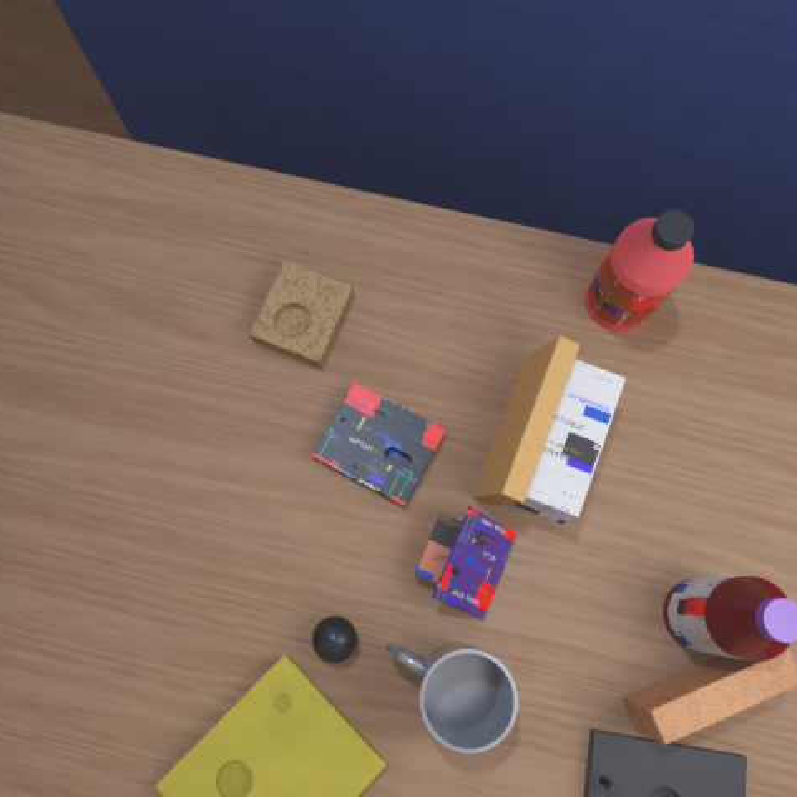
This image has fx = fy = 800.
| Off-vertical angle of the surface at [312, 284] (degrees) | 90° |
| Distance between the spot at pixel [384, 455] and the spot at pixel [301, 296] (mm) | 172 millimeters |
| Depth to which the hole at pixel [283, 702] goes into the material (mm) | 4 millimeters |
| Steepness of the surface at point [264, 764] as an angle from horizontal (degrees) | 0° |
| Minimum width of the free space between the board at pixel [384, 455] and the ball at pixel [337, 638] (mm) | 111 millimeters |
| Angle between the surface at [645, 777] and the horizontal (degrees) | 0° |
